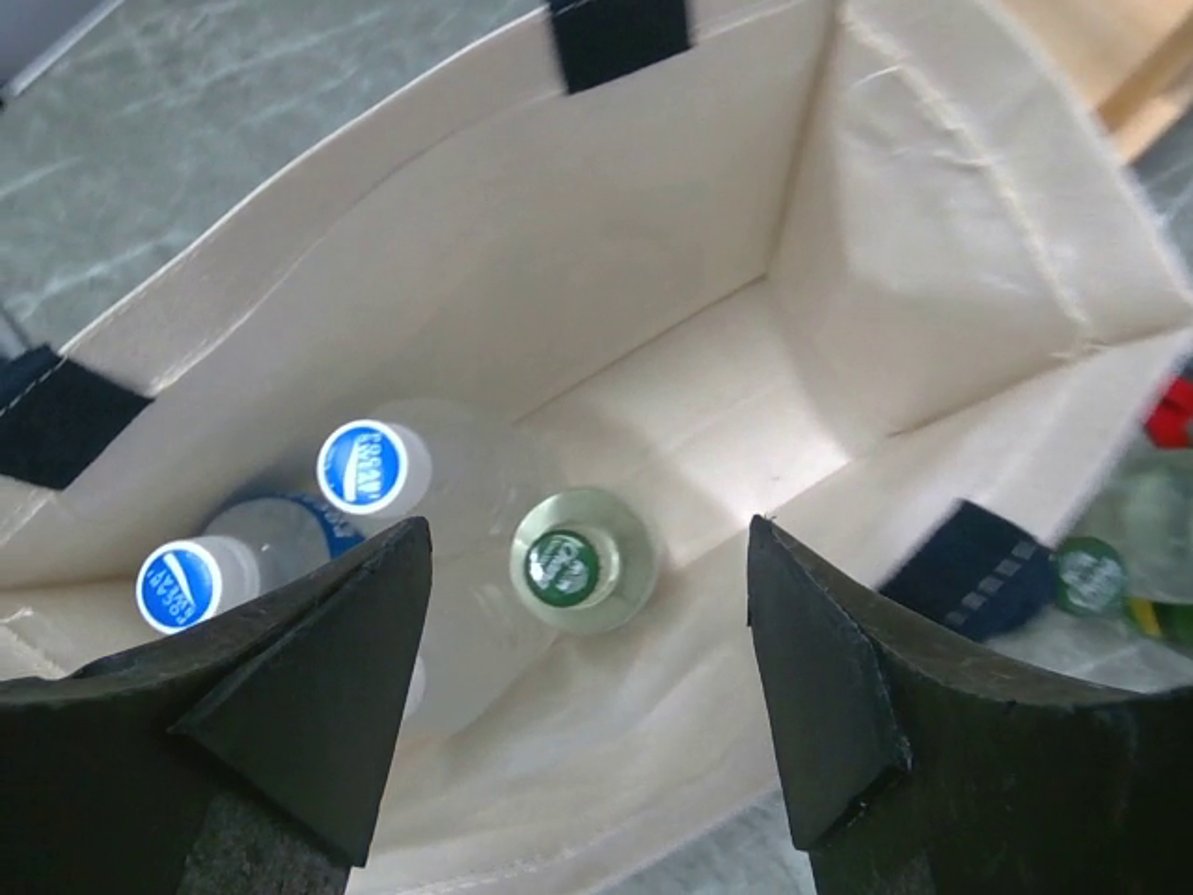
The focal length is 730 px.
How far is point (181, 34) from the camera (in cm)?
48.5
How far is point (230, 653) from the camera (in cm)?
7.9
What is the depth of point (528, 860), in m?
0.19
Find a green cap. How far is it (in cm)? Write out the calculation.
Location: (562, 560)
Opposite edges: (562, 530), (562, 606)
Size in the image = 606 − 530 = 76 px
Real size ≈ 2.6 cm
Distance = focal length × real size ÷ size in the image = 730 × 2.6 ÷ 76 = 25.0 cm
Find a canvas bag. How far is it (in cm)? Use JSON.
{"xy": [826, 271], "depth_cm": 30.3}
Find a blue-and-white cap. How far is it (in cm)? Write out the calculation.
Location: (375, 465)
Opposite edges: (317, 464), (429, 472)
Size in the image = √((429 − 317)² + (472 − 464)²) = 112 px
Real size ≈ 3.4 cm
Distance = focal length × real size ÷ size in the image = 730 × 3.4 ÷ 112 = 22.2 cm
